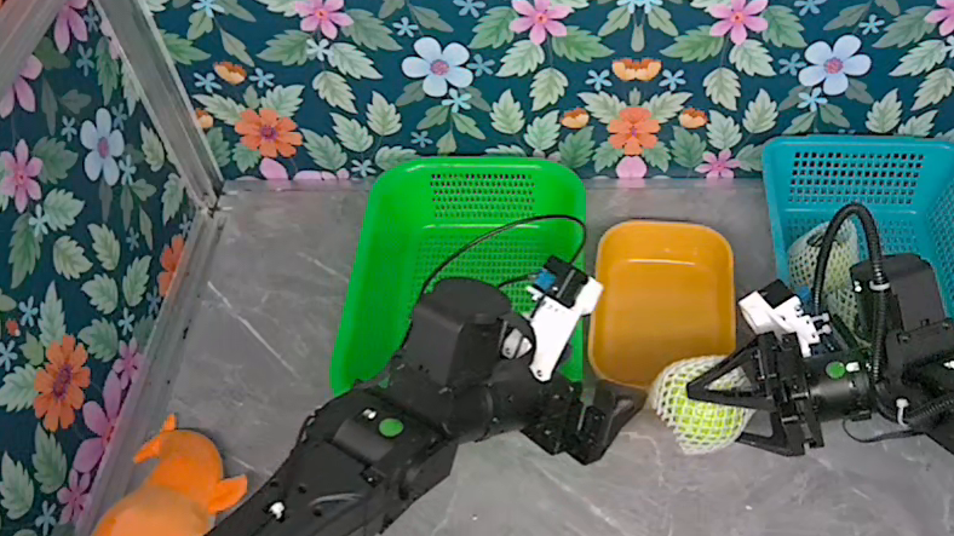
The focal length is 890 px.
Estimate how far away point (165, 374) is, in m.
1.062
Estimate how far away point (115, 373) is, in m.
1.058
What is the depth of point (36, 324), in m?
0.914
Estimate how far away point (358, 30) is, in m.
1.079
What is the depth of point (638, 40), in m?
1.095
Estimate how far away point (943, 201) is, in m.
1.135
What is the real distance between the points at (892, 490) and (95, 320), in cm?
91.2
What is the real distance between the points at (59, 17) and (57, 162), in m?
0.154
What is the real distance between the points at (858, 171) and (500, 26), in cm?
49.7
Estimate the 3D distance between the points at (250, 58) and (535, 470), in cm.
62.0
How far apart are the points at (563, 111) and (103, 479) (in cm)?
70.8
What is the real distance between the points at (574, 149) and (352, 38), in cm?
32.5
